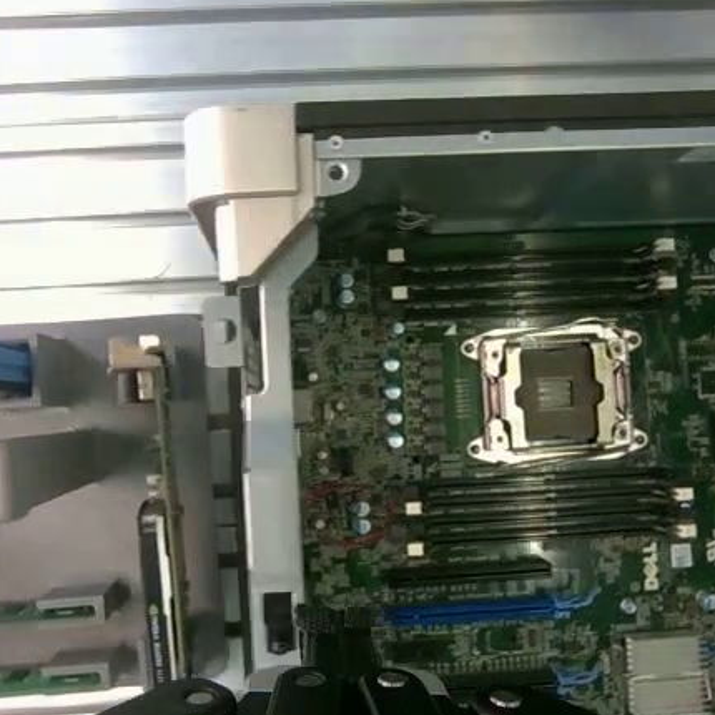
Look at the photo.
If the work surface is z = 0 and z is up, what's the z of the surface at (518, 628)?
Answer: 1.5 cm
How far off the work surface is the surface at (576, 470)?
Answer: 1.8 cm
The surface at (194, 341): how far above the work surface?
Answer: 0.0 cm
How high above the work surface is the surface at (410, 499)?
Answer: 3.3 cm
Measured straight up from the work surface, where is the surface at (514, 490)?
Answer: 1.8 cm
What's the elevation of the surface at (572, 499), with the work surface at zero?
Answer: 1.8 cm
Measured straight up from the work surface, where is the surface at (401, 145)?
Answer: 16.7 cm
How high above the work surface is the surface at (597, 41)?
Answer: 0.0 cm
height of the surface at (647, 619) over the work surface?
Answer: 1.6 cm
